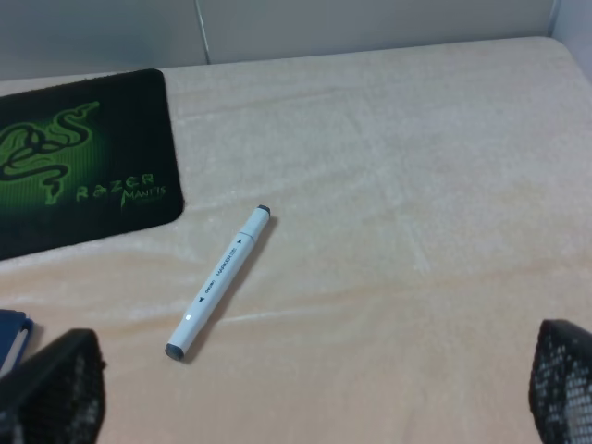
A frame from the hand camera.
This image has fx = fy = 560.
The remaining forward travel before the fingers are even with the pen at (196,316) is 25.1 centimeters.
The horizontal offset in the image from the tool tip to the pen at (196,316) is 7.4 centimeters to the left.
